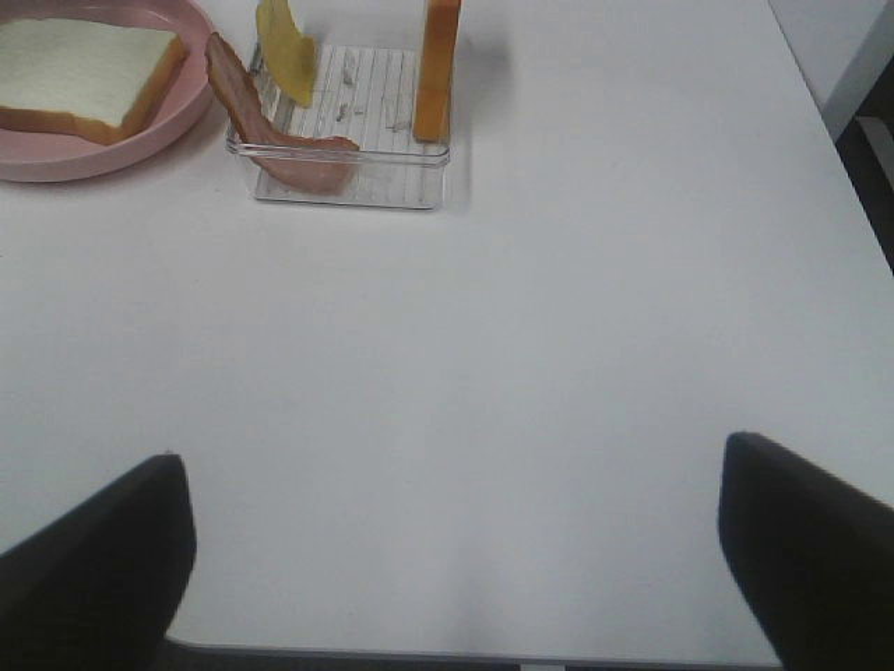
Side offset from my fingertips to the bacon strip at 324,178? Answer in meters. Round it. Roughly 0.07 meters left.
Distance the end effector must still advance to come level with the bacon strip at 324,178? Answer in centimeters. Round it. About 34 centimeters.
